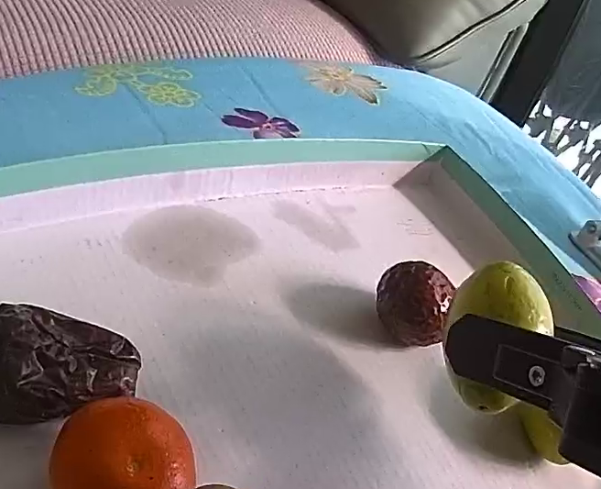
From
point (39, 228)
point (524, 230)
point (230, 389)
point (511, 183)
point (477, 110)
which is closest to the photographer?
point (230, 389)

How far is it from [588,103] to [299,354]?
134.5 centimetres

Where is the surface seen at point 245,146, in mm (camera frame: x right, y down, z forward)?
(-25, -47, 266)

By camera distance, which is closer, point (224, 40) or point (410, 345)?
point (410, 345)

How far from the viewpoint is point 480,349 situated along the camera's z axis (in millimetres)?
156

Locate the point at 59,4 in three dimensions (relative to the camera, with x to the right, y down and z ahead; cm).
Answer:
(-19.5, -22.7, 43.8)

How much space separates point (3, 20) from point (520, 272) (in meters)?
0.423

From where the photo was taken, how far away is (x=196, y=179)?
0.852 feet

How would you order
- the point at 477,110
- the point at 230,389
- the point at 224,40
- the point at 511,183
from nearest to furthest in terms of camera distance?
1. the point at 230,389
2. the point at 511,183
3. the point at 224,40
4. the point at 477,110

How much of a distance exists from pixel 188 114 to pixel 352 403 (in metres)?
0.208

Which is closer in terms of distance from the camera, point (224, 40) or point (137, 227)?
point (137, 227)

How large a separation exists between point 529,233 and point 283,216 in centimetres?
14.1

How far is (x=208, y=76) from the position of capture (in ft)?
1.261

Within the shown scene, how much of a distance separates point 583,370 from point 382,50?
569 millimetres

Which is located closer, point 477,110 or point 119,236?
point 119,236

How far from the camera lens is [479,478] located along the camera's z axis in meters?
0.197

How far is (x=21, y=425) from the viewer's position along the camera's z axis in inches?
6.00

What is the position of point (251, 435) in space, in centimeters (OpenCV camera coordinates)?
(-1.6, 6.3, 17.8)

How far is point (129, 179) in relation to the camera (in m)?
0.238

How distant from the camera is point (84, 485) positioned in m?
0.119

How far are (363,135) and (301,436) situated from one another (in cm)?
24.7

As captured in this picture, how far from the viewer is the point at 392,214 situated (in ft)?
1.029

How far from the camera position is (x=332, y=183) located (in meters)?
0.310
